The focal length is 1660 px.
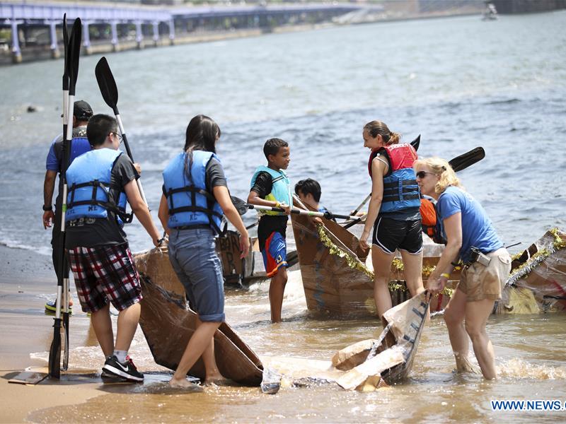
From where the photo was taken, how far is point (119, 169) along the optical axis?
11063 millimetres

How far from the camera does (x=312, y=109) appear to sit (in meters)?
67.5

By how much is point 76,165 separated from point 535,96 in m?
52.2

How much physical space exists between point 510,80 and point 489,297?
6638 centimetres

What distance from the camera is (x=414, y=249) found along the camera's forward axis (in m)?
14.3

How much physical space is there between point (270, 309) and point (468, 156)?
2.56m

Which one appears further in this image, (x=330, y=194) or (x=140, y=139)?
(x=140, y=139)

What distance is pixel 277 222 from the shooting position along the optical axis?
51.1ft

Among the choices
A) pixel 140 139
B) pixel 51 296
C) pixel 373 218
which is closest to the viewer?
pixel 373 218

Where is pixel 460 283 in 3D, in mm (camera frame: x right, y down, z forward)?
(1236, 496, 11601)

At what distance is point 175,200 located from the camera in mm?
10805

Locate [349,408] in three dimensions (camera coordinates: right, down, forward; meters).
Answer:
(0.42, 1.22, 10.33)

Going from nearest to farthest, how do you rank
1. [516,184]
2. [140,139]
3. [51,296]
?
[51,296] → [516,184] → [140,139]

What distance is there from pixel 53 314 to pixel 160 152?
3155 centimetres

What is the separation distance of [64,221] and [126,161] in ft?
2.00

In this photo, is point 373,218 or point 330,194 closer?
point 373,218

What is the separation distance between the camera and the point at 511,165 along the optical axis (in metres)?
36.6

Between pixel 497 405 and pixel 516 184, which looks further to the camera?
pixel 516 184

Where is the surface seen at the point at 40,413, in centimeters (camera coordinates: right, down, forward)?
(-146, 121, 1001)

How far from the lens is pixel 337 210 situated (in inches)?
1158

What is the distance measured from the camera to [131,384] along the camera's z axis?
11344 mm

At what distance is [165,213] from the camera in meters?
11.3

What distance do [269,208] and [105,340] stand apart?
388cm
